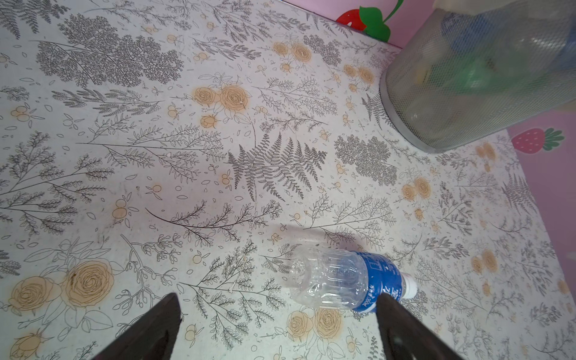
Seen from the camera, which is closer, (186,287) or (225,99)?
(186,287)

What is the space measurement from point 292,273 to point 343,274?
0.064m

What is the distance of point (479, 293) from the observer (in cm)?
33.7

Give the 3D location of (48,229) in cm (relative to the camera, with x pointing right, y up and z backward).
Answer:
(-22.5, -3.8, -19.4)

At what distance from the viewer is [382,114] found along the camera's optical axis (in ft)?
1.288

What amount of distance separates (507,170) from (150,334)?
2.325ft

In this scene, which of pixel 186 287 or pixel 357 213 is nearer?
pixel 186 287

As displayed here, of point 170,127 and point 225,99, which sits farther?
point 225,99

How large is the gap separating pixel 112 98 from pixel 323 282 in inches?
12.59

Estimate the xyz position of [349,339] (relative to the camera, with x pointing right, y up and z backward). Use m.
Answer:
(0.085, -0.178, -0.251)

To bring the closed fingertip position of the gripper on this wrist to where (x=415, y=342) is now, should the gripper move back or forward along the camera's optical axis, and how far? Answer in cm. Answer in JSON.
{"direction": "back", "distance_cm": 2.7}

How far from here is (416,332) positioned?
0.069 m

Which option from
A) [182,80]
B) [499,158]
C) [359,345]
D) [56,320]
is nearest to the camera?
[56,320]

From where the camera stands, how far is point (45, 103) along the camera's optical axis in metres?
0.224

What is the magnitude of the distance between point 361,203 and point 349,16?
0.408 metres

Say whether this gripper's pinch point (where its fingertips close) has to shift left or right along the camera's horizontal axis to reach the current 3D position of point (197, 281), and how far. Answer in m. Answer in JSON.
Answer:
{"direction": "left", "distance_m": 0.091}

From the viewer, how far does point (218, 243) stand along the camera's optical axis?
0.237 m

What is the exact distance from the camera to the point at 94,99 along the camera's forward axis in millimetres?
240

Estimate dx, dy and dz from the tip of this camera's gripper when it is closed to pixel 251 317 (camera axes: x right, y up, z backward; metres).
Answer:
(-0.033, -0.087, -0.130)

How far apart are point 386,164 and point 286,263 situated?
0.243 m

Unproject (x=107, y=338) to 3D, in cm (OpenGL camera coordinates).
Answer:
(-16.0, -13.1, -18.5)

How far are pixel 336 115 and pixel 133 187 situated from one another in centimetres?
31.4

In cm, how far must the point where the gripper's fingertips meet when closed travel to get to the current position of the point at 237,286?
15.5

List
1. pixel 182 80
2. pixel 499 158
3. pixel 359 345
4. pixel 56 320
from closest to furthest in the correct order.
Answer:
pixel 56 320 → pixel 359 345 → pixel 182 80 → pixel 499 158

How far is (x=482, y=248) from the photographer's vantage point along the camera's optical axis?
1.219 feet

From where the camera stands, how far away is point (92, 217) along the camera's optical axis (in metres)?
0.207

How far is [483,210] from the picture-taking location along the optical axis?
403mm
